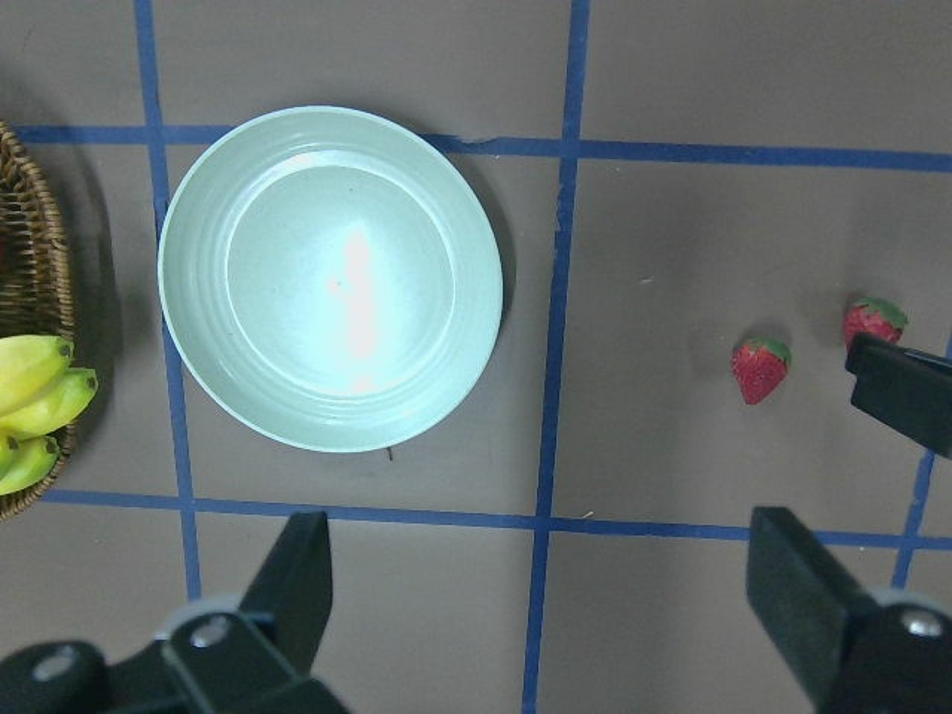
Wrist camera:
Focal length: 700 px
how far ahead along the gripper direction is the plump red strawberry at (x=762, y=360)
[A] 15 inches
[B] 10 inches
[B]
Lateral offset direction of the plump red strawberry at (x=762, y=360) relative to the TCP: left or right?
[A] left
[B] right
[B]
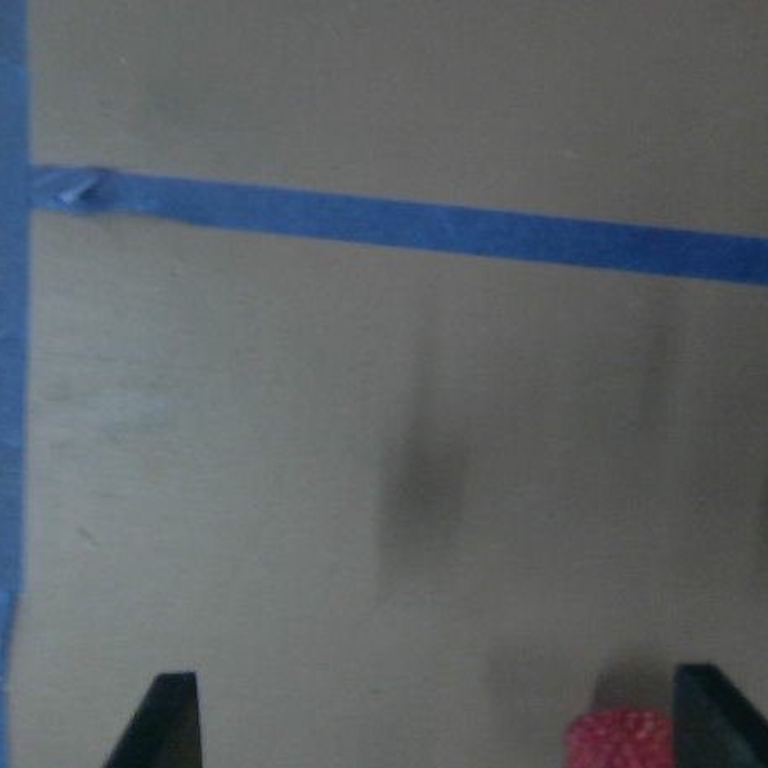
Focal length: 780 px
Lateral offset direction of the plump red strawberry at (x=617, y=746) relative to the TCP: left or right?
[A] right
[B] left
[A]
